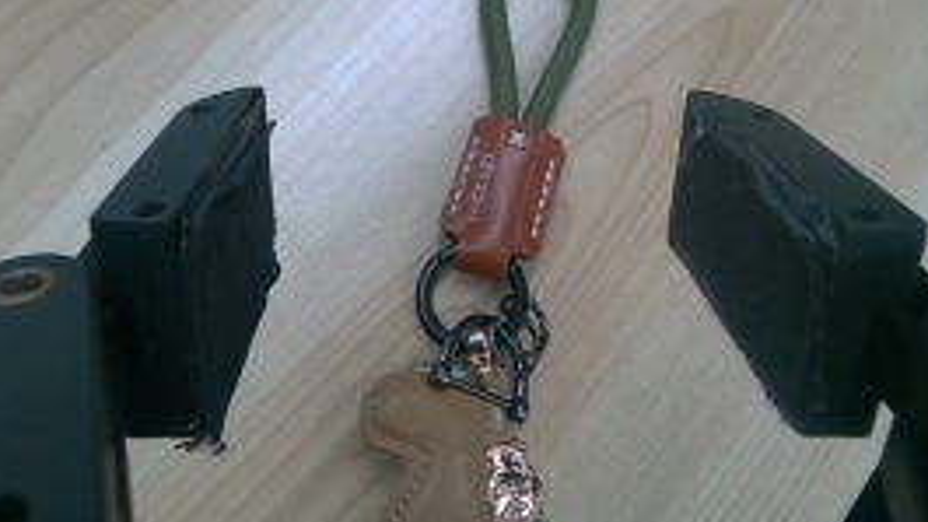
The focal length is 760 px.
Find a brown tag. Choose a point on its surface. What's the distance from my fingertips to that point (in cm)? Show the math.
Where the fingertips would meet: pixel (495, 171), depth ≈ 11.2 cm
Brown tag: pixel (495, 208), depth ≈ 18.7 cm
Ahead = object depth − fingertip depth = 18.7 − 11.2 = 7.5 cm
Right of the fingertips ≈ 0.7 cm
Down from the fingertips ≈ 1.0 cm
Straight-line distance = √(ahead² + right² + down²) = √(7.5² + 0.7² + 1.0²) = 7.6 cm
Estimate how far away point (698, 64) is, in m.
0.216
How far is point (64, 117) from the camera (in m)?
0.197
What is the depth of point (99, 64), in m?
0.203
